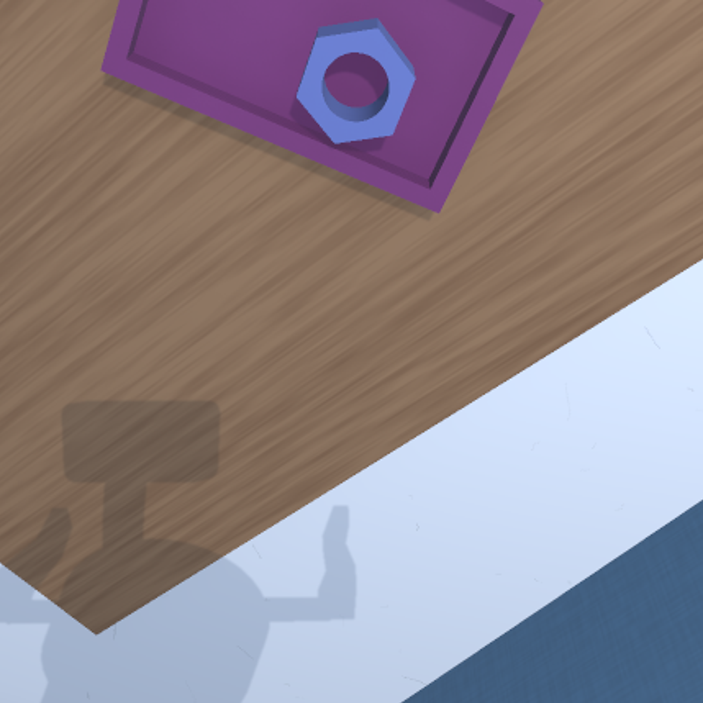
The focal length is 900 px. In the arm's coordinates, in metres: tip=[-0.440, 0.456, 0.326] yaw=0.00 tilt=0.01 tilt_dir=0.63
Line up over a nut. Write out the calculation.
Nut: at (359, 117)
Going straight down, the gripper lands at: (347, 101)
Offset right in the picture ≈ 0.005 m
Offset up in the picture ≈ -0.002 m
Picture right, in the arm's axes = (cos(yaw), sin(yaw)) = (cos(0.00), sin(0.00)) = (1.000, 0.000)
Picture up, in the arm's axes = (-sin(yaw), cos(yaw)) = (0.000, 1.000)
Move = offset right × picture right + offset up × picture up = 0.005 × (1.000, 0.000) + (-0.002) × (0.000, 1.000) = (0.005, -0.002) m
Goal = tip + move = (-0.440, 0.456) + (0.005, -0.002) = (-0.435, 0.454) m
Length of the move = √(0.005² + (-0.002)²) = 0.005 m
Already lined up (within 0.02 m)? 0.005 < 0.02, so yes
